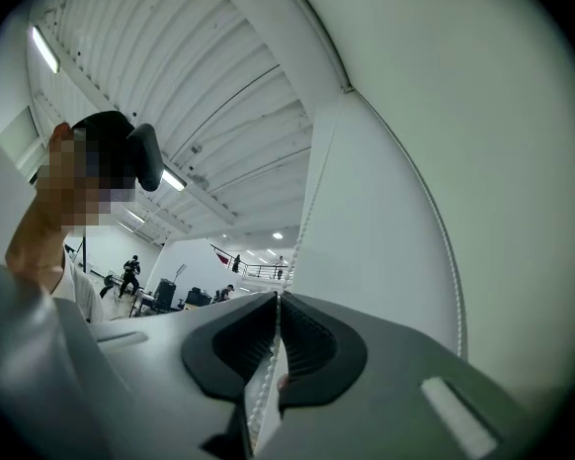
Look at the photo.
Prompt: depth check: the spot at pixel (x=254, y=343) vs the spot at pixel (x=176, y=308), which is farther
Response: the spot at pixel (x=176, y=308)

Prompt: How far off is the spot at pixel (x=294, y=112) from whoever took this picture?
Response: 926mm

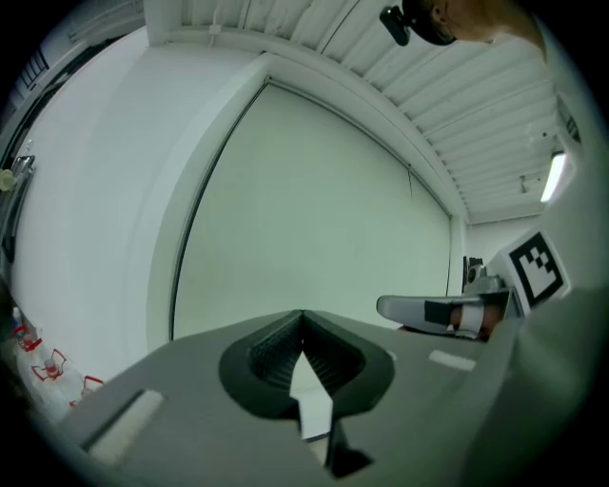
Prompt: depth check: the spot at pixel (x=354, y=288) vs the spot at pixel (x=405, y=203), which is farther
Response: the spot at pixel (x=405, y=203)

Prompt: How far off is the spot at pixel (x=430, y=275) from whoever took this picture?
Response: 1255mm

